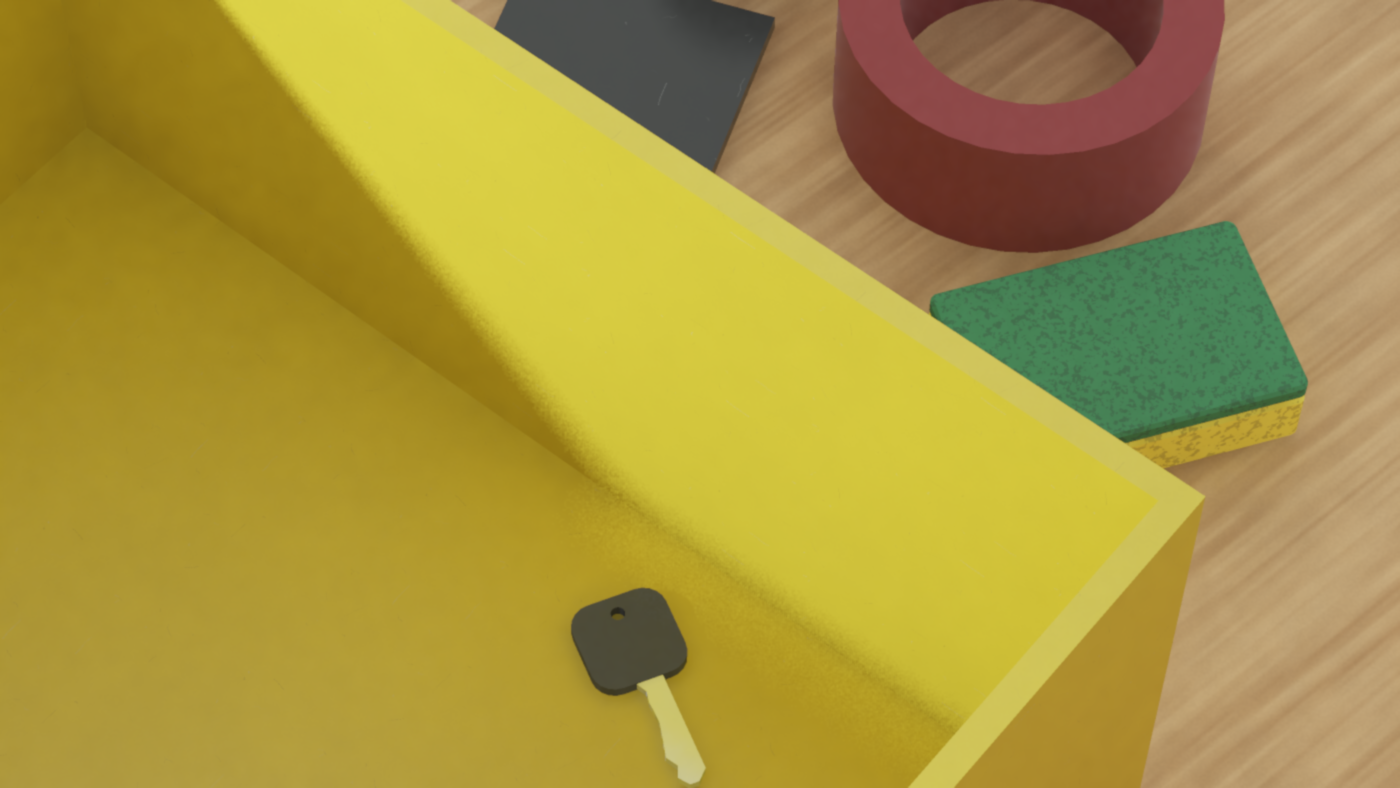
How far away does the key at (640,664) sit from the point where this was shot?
1056 mm

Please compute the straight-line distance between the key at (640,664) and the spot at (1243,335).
193 mm

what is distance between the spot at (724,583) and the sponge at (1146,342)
136 mm

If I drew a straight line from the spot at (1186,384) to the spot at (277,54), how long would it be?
265 mm

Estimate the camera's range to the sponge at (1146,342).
1090 mm

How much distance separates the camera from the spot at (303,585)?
1073 mm

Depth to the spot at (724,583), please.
1074 mm

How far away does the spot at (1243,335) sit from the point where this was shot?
1092 mm

